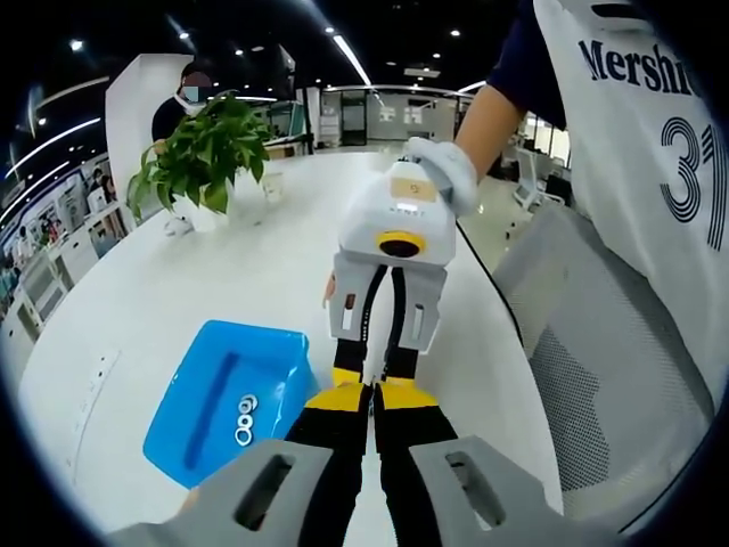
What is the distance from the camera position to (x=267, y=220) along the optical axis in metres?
0.56

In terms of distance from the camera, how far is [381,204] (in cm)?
12.3

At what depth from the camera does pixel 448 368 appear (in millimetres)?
232

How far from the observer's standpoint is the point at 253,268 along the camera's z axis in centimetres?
38.6

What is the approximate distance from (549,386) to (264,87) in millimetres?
6103

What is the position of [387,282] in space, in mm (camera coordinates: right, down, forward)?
(29, 11, 353)

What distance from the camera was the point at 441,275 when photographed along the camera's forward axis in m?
0.18

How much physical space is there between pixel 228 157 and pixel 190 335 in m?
0.38

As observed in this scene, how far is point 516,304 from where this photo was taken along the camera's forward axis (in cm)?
31.3

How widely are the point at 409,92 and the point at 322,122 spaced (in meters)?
2.36

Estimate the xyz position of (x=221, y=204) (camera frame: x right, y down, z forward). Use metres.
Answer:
(-0.318, -0.152, 0.435)

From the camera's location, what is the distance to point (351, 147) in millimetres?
5481

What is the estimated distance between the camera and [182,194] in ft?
1.17

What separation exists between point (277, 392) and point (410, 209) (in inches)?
8.16

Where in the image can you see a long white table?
[147,295]

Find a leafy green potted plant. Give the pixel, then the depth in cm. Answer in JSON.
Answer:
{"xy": [205, 149], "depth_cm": 33.8}

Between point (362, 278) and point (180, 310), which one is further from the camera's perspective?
point (180, 310)

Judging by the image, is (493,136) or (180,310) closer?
(493,136)

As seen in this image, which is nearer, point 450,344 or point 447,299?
point 450,344

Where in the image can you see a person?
[188, 98]
